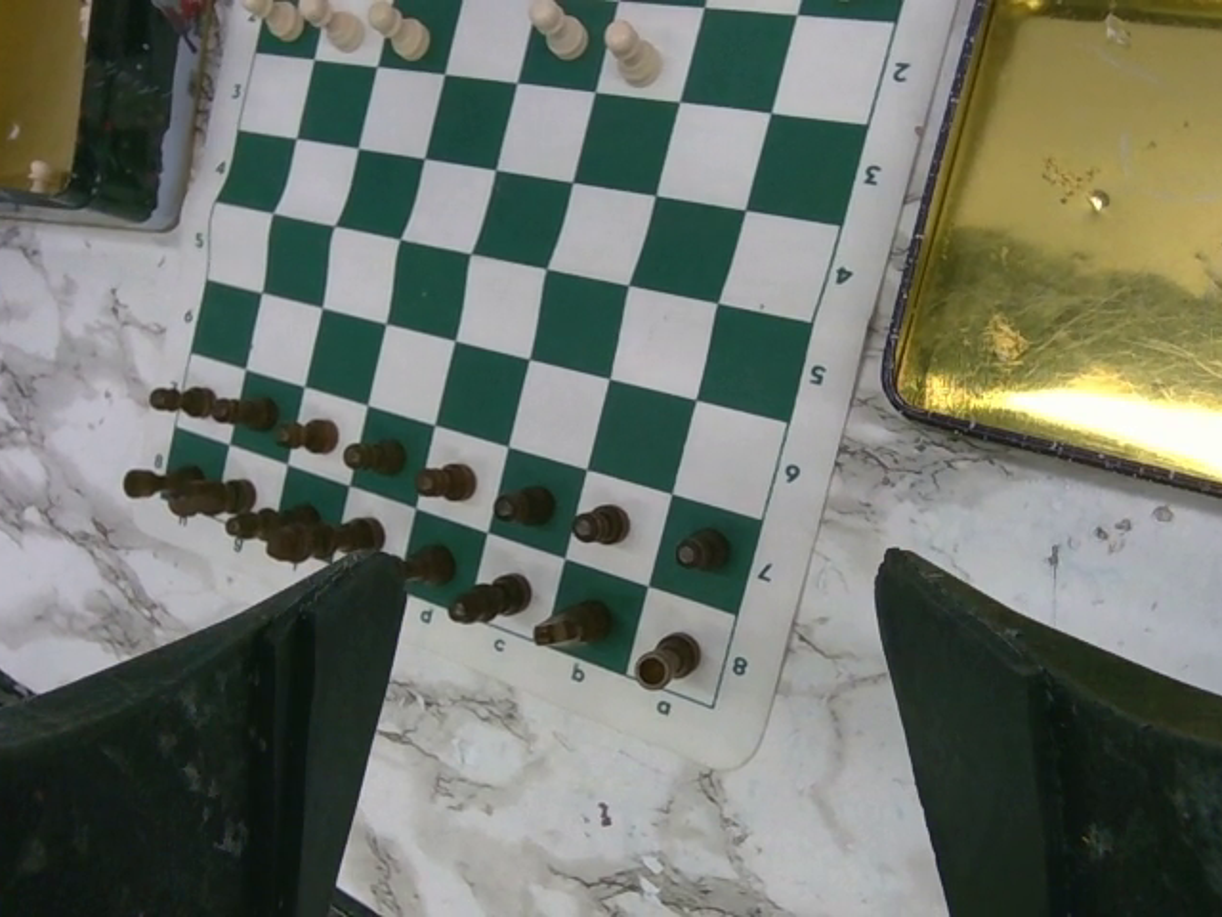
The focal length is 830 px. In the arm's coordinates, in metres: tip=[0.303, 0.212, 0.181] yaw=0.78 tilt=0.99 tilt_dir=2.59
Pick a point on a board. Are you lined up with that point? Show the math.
Board: pixel (537, 262)
Spot straight below the gripper: (803, 544)
Gap right in the image ≈ -0.105 m
Gap up in the image ≈ 0.115 m
Image right, in the arm's axes = (cos(yaw), sin(yaw)) = (cos(0.78), sin(0.78)) = (0.711, 0.703)
Image up, in the arm's axes = (-sin(yaw), cos(yaw)) = (-0.703, 0.711)
Move = gap right × image right + gap up × image up = -0.105 × (0.711, 0.703) + 0.115 × (-0.703, 0.711) = (-0.155, 0.008) m
Goal = tip + move = (0.303, 0.212) + (-0.155, 0.008) = (0.148, 0.220) m
Distance to move = √((-0.155)² + 0.008²) = 0.155 m
Lined up (within 0.02 m)? 0.155 ≥ 0.02, so no
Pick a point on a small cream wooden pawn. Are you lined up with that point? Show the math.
Small cream wooden pawn: pixel (413, 48)
Spot straight below the gripper: (803, 544)
Gap right in the image ≈ -0.162 m
Gap up in the image ≈ 0.215 m
Image right, in the arm's axes = (cos(yaw), sin(yaw)) = (cos(0.78), sin(0.78)) = (0.711, 0.703)
Image up, in the arm's axes = (-sin(yaw), cos(yaw)) = (-0.703, 0.711)
Move = gap right × image right + gap up × image up = -0.162 × (0.711, 0.703) + 0.215 × (-0.703, 0.711) = (-0.266, 0.039) m
Goal = tip + move = (0.303, 0.212) + (-0.266, 0.039) = (0.037, 0.251) m
Distance to move = √((-0.266)² + 0.039²) = 0.269 m
Lined up (within 0.02 m)? 0.269 ≥ 0.02, so no
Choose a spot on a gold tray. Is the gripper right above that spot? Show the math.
Gold tray: pixel (1184, 304)
Spot straight below the gripper: (803, 544)
Gap right in the image ≈ 0.125 m
Gap up in the image ≈ 0.075 m
Image right, in the arm's axes = (cos(yaw), sin(yaw)) = (cos(0.78), sin(0.78)) = (0.711, 0.703)
Image up, in the arm's axes = (-sin(yaw), cos(yaw)) = (-0.703, 0.711)
Move = gap right × image right + gap up × image up = 0.125 × (0.711, 0.703) + 0.075 × (-0.703, 0.711) = (0.036, 0.141) m
Goal = tip + move = (0.303, 0.212) + (0.036, 0.141) = (0.339, 0.353) m
Distance to move = √(0.036² + 0.141²) = 0.146 m
Lined up (within 0.02 m)? 0.146 ≥ 0.02, so no
